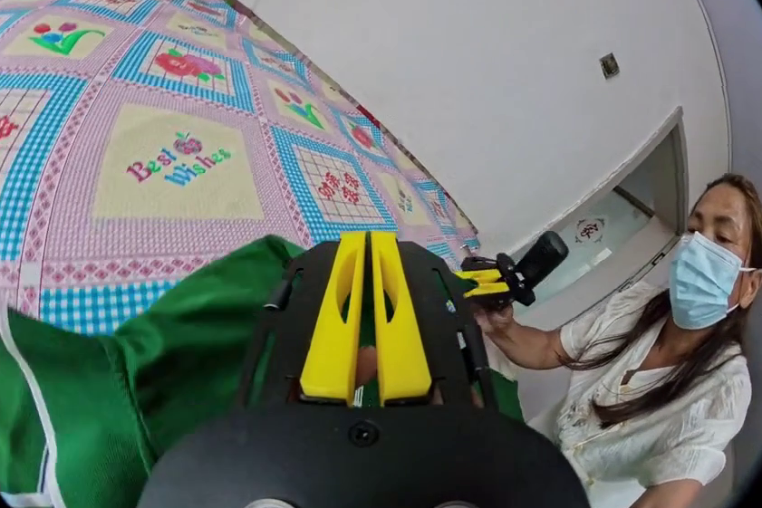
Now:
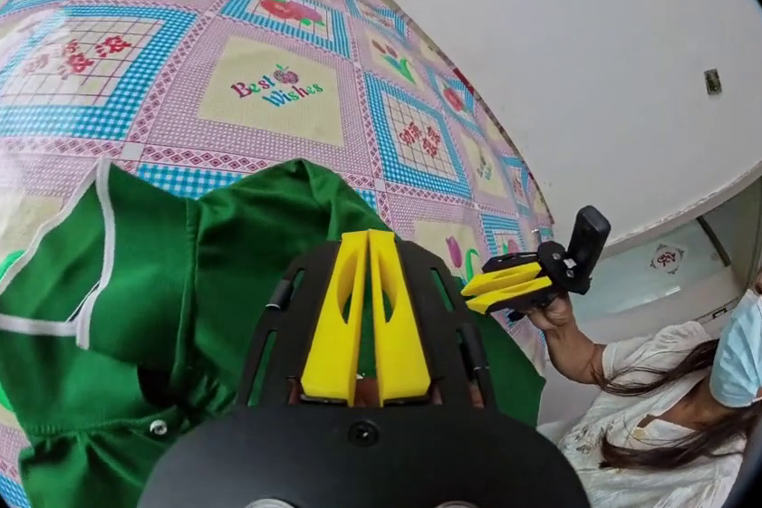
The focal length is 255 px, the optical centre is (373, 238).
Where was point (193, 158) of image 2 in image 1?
[98, 272]
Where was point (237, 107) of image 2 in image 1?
[138, 194]
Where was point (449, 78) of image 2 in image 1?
[354, 116]
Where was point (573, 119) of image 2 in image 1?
[479, 133]
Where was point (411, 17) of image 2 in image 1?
[310, 58]
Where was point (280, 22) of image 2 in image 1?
[176, 80]
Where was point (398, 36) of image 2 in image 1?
[299, 81]
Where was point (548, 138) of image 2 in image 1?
[458, 156]
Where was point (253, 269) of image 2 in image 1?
[202, 400]
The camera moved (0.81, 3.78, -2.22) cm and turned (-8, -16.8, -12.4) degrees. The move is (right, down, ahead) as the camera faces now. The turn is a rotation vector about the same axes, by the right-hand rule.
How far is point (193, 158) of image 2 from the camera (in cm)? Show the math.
Same point in image 1: (98, 272)
Lens distortion: too large to triangulate
Depth by eye ≈ 19.1 cm
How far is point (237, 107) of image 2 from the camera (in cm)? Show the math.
Same point in image 1: (138, 194)
Lens distortion: too large to triangulate
Depth by eye ≈ 23.7 cm
